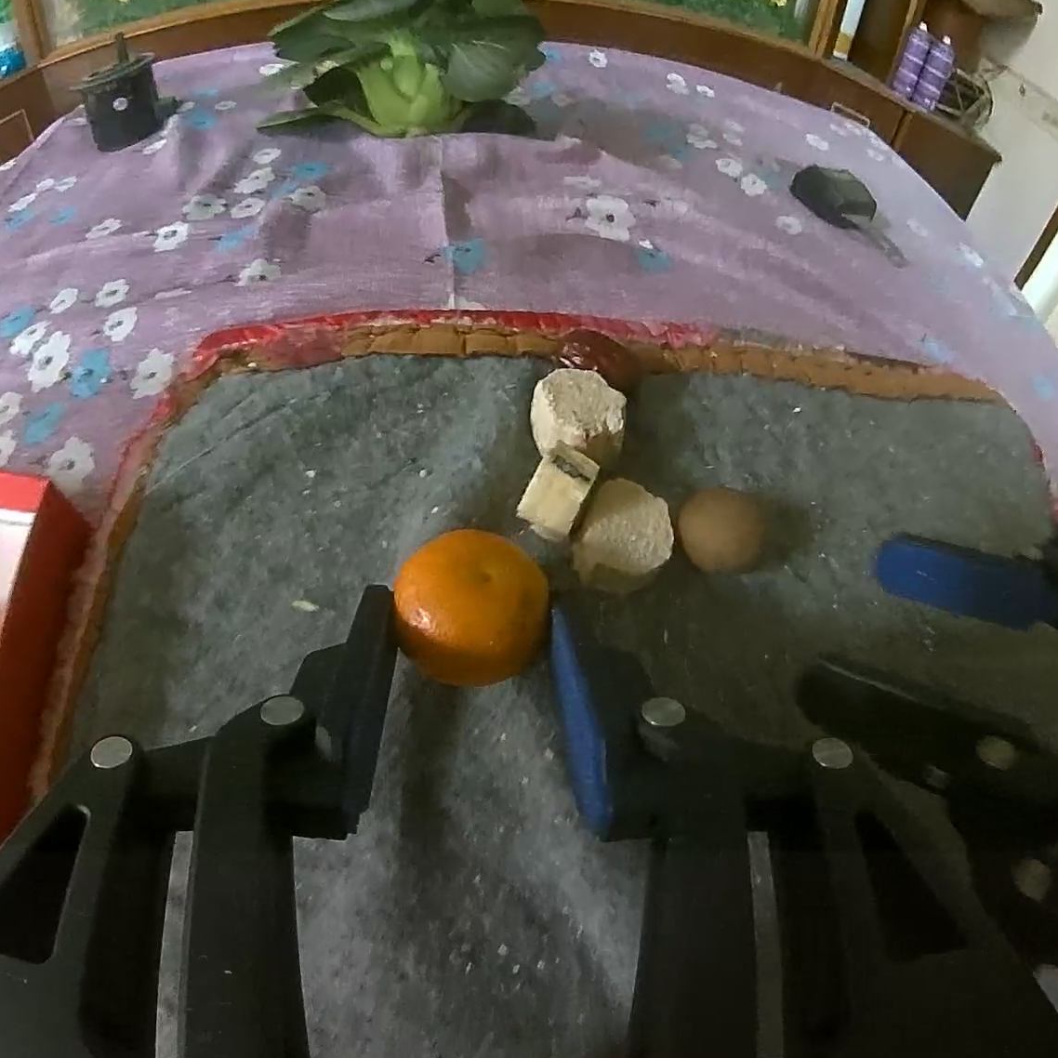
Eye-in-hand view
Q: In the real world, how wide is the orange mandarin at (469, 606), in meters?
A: approximately 0.031 m
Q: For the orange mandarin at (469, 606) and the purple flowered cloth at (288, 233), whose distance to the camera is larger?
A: the purple flowered cloth
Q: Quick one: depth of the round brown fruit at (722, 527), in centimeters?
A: approximately 13.7 cm
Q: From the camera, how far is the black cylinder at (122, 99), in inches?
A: approximately 11.4 in
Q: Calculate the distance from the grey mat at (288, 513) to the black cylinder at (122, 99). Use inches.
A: approximately 14.5 in
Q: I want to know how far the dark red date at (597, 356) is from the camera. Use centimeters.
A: approximately 16.9 cm
